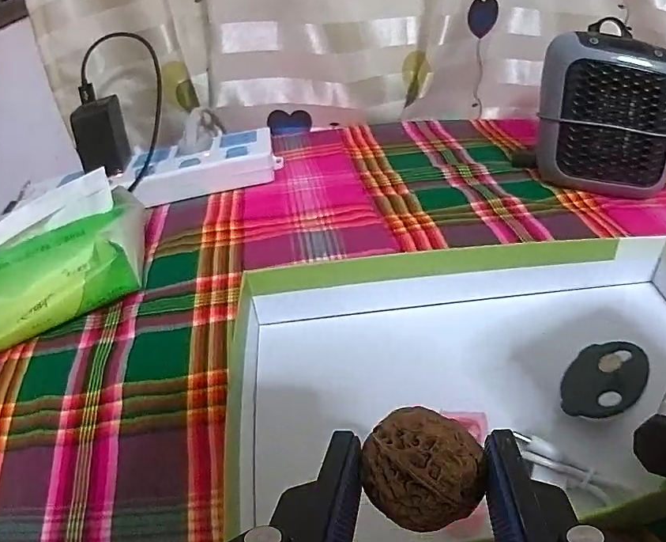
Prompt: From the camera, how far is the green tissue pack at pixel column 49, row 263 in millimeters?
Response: 272 millimeters.

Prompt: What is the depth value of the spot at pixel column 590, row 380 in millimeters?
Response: 187 millimeters.

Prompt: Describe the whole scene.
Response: A gripper holds a brown walnut over a shallow white box with a green rim, which has a dark oval object and a white cable inside. Around it on a colourful plaid cloth are a green soft pack, a white power strip with a black adapter plugged in, and a grey device with a black grille. A pale patterned curtain hangs behind.

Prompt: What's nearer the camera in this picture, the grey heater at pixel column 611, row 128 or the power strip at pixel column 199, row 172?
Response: The grey heater.

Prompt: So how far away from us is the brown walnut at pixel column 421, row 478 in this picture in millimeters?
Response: 102 millimeters.

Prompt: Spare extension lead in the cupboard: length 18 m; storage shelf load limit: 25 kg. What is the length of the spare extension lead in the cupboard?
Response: The spare extension lead is 18 m long.

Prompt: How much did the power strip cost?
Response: Can't tell from the photo.

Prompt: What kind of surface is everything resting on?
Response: A colourful plaid cloth

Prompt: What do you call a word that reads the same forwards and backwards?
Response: A palindrome

